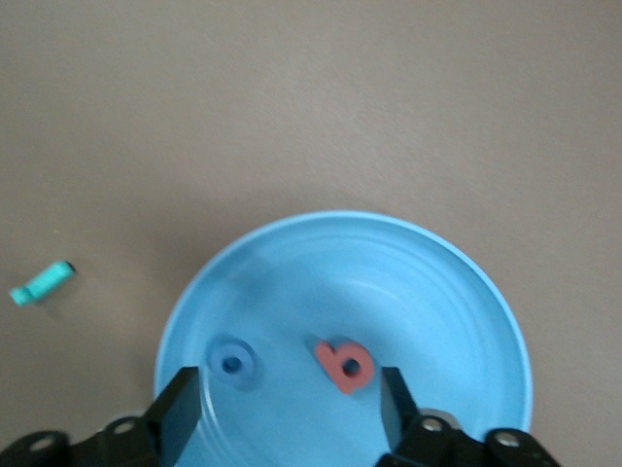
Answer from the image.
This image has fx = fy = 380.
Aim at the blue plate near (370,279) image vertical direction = up
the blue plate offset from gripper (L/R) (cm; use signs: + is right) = 4.2
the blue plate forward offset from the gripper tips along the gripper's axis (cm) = 5.2
